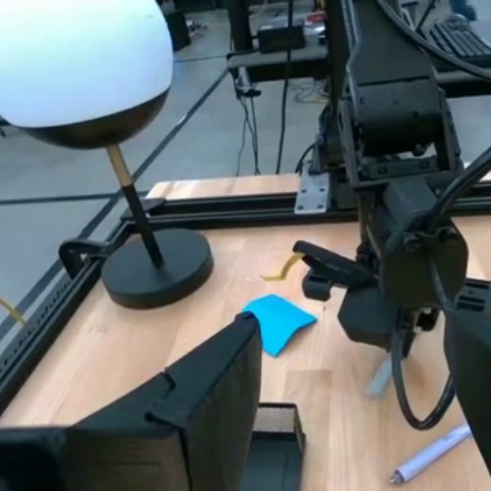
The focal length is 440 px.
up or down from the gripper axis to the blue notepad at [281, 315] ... Down.
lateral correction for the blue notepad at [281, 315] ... Left by 0.05 meters.
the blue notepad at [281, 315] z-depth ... 0.54 meters.
